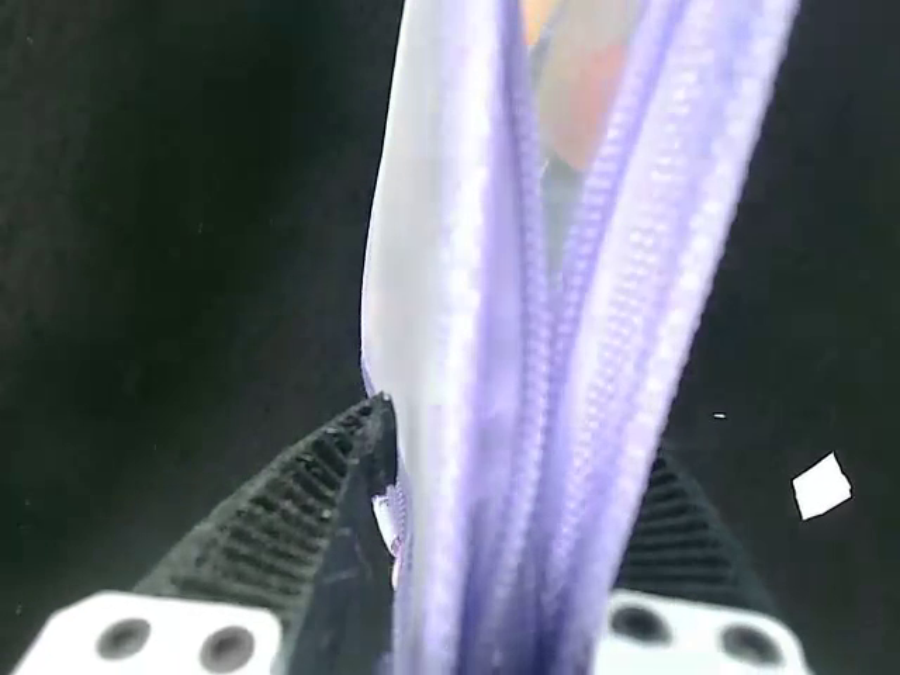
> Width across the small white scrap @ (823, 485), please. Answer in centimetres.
2.3 cm.
